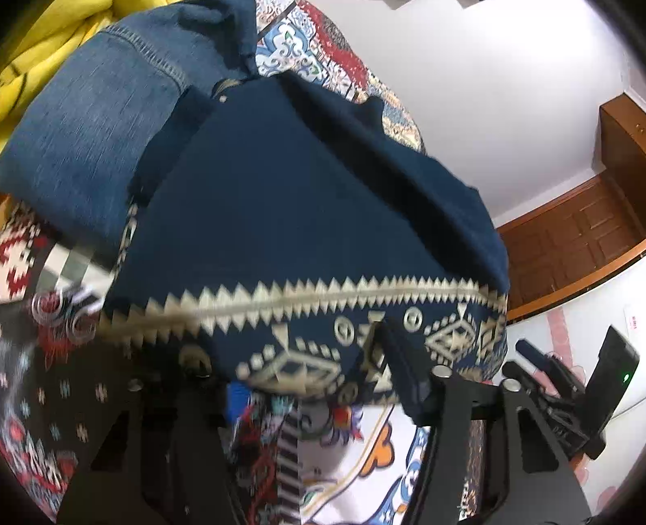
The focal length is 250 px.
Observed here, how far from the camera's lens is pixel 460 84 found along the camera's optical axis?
0.932 meters

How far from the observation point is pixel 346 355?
3.88 inches

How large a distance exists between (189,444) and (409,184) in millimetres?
149

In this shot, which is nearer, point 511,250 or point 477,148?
point 477,148

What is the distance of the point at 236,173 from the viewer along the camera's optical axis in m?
0.093

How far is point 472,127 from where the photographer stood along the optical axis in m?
1.149

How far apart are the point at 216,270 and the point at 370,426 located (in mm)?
115

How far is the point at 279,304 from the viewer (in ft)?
0.289

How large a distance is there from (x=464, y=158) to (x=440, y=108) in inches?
17.01

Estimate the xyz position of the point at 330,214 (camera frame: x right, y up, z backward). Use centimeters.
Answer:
(0.4, 2.2, -11.2)

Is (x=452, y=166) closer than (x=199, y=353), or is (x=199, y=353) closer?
(x=199, y=353)

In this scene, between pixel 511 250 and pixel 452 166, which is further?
pixel 511 250

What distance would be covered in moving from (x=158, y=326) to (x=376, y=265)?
0.094 m

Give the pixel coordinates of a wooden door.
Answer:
(575, 237)

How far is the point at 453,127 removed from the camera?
117.8cm

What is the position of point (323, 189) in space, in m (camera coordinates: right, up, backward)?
(0.000, 0.035, -0.114)

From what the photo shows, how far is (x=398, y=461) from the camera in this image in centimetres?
11.2

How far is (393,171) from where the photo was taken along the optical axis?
5.08 inches
